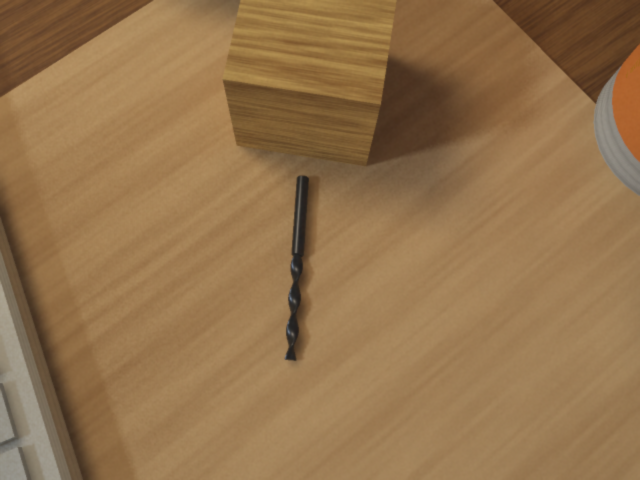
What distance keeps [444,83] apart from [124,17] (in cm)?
11.8

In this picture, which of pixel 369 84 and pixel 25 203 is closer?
pixel 369 84

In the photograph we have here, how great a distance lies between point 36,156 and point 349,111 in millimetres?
110

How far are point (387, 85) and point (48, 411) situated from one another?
15.2 centimetres

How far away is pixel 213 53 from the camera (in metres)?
0.244

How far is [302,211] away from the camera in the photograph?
224 mm

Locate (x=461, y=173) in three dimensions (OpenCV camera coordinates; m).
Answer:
(0.048, -0.023, 0.234)

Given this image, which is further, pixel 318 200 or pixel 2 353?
pixel 318 200

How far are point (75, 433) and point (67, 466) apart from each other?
15mm

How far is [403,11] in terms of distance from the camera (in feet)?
0.825

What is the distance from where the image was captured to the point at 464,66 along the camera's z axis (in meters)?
0.246

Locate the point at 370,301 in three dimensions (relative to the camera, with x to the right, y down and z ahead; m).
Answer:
(0.016, 0.020, 0.221)

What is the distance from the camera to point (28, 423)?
0.635 feet

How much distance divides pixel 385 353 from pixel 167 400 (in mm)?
69

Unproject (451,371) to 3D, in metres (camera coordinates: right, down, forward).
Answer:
(0.041, 0.041, 0.215)

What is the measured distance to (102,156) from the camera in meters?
0.232

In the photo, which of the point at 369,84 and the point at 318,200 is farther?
the point at 318,200

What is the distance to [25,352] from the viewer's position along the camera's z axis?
7.87 inches

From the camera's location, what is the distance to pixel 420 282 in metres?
0.223

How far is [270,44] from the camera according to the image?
0.641 feet

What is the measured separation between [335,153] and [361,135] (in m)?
0.018
